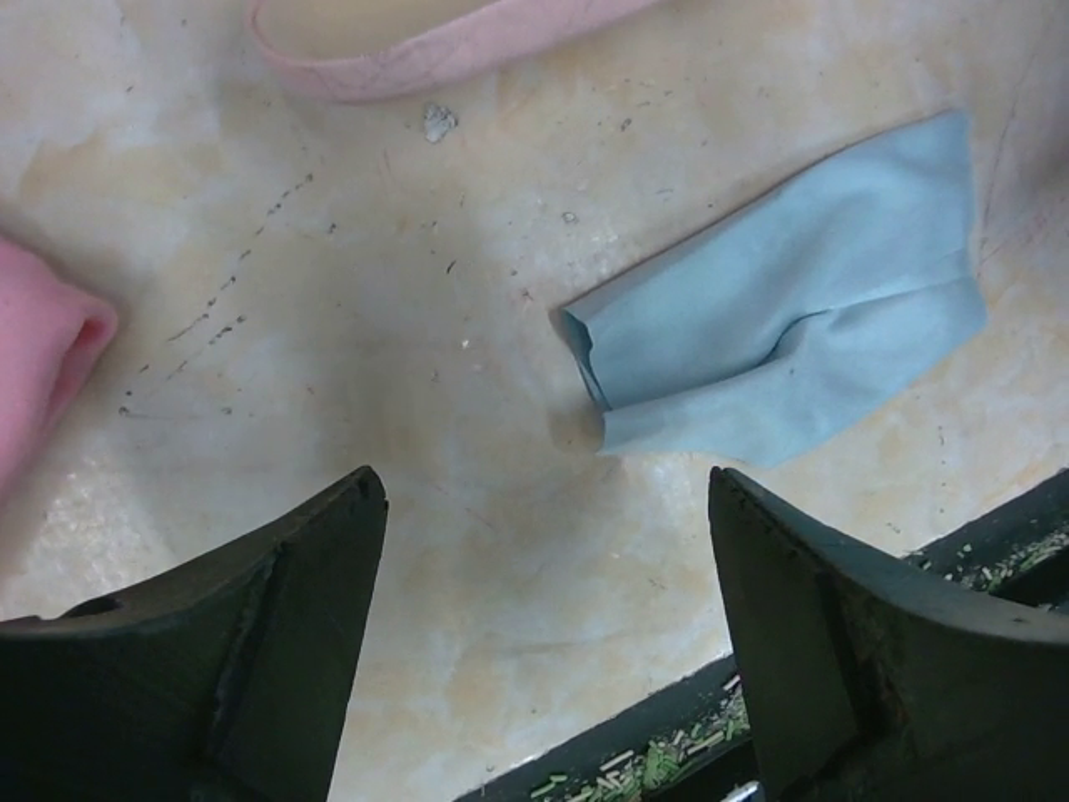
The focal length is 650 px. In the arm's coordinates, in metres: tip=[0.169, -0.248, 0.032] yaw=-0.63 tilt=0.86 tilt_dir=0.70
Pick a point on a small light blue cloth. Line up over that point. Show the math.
Small light blue cloth: at (765, 333)
Going straight down, the gripper lands at: (526, 472)
Offset right in the picture ≈ 0.067 m
Offset up in the picture ≈ 0.037 m
Picture right, in the arm's axes = (cos(yaw), sin(yaw)) = (cos(-0.63), sin(-0.63)) = (0.808, -0.589)
Picture up, in the arm's axes = (-sin(yaw), cos(yaw)) = (0.589, 0.808)
Move = offset right * picture right + offset up * picture up = 0.067 * (0.808, -0.589) + 0.037 * (0.589, 0.808) = (0.076, -0.010) m
New position = tip + move = (0.169, -0.248) + (0.076, -0.010) = (0.245, -0.258) m
Distance to move = sqrt(0.076^2 + (-0.010)^2) = 0.077 m
Lined up already (within 0.02 m)? 0.077 >= 0.02, so no
